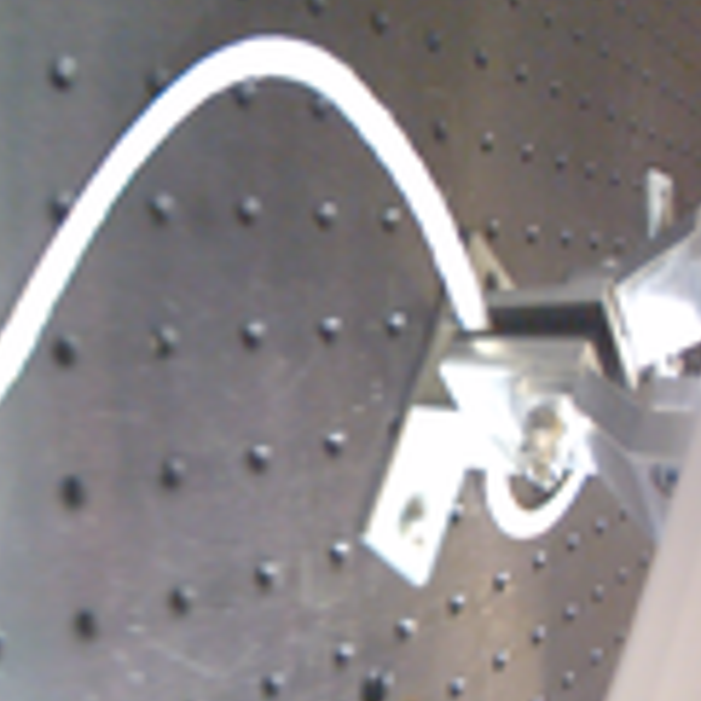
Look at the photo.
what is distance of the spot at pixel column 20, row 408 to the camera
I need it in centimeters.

12.1 cm

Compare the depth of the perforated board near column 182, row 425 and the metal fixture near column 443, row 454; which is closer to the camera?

the perforated board

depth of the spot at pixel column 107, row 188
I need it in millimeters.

124 mm

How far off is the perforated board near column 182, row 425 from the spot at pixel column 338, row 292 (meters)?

0.054 m

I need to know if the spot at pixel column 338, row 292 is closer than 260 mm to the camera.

yes

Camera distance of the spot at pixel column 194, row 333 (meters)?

0.147 m

